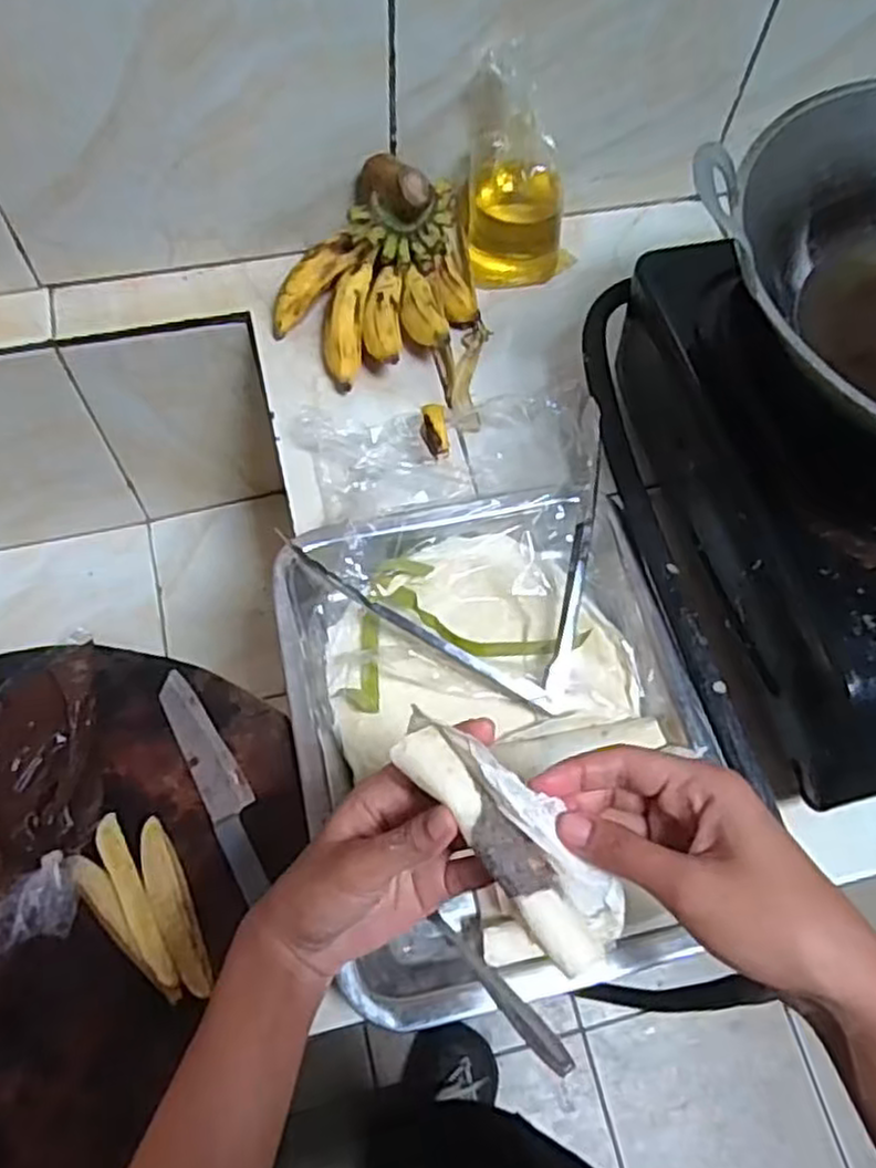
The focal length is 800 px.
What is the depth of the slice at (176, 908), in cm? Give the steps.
Endpoints: (146, 820), (204, 999)
Real size ≈ 10.2 cm
Apparent size = √((204 − 146)² + (999 − 820)²) = 188 px
Depth = focal length × real size ÷ apparent size = 800 × 10.2 ÷ 188 = 43.4 cm
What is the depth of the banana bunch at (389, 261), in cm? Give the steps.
Endpoints: (378, 153), (378, 368)
Real size ≈ 16.7 cm
Apparent size = 368 − 153 = 215 px
Depth = focal length × real size ÷ apparent size = 800 × 16.7 ÷ 215 = 62.1 cm
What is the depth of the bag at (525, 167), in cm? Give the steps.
Endpoints: (492, 49), (522, 288)
Real size ≈ 19.2 cm
Apparent size = √((522 − 492)² + (288 − 49)²) = 241 px
Depth = focal length × real size ÷ apparent size = 800 × 19.2 ÷ 241 = 63.7 cm
